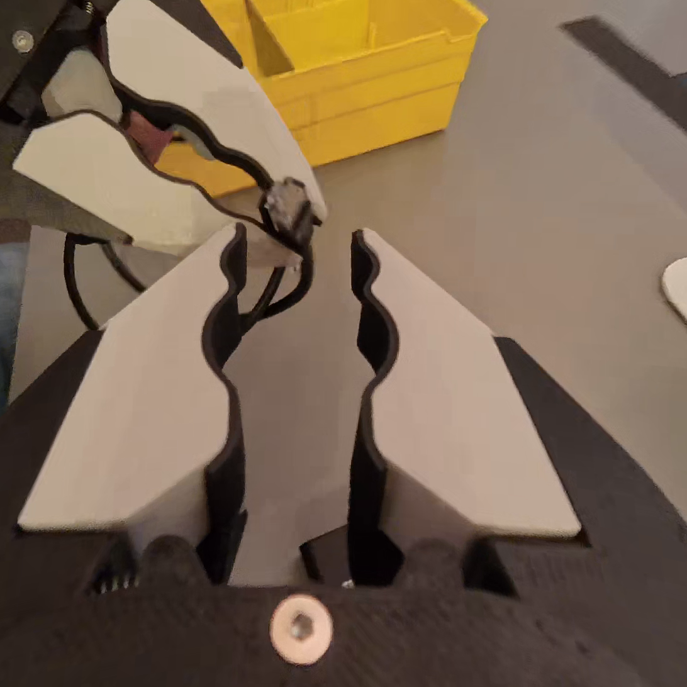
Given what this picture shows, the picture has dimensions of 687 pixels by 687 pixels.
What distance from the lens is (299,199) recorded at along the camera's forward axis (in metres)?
0.15

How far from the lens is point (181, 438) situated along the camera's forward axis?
74 mm

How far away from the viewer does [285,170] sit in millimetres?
156

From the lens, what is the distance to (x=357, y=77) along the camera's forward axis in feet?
1.20

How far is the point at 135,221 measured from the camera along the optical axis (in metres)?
0.15

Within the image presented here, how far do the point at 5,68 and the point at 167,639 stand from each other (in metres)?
0.15

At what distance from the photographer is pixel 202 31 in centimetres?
14.3

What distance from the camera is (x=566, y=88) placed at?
48.9 cm

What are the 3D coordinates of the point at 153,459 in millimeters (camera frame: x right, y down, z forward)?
(-27, 15, 71)

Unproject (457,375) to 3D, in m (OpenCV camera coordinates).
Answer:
(0.019, 0.004, 0.088)

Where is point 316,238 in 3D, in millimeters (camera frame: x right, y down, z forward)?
(-23, -89, 400)

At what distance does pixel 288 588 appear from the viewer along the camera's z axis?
2.22 inches

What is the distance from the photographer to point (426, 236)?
399 millimetres
